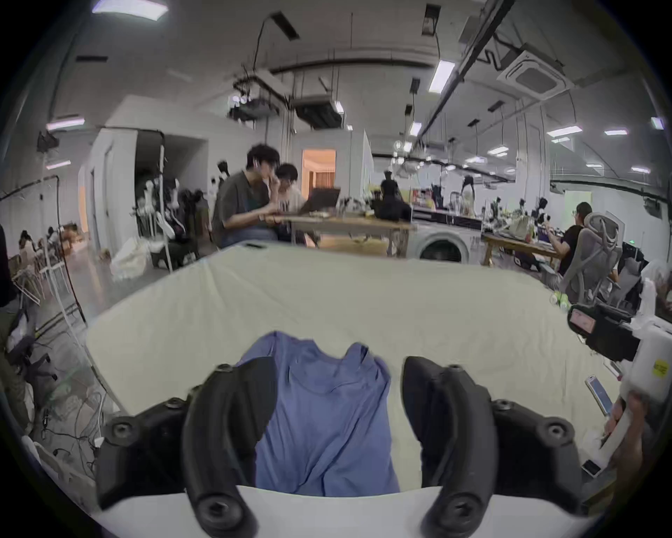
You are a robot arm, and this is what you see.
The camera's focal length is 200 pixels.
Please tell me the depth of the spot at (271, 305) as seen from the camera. Its depth is about 0.533 meters.
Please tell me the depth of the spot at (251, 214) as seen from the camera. Its depth is about 1.277 meters.
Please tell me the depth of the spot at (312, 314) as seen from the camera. Its depth is about 0.515 meters.
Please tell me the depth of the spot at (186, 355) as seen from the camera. Its depth is about 0.316 meters.
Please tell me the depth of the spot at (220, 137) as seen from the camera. Its depth is about 3.711 meters.
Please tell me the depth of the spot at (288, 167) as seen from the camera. Its depth is about 1.626 meters.
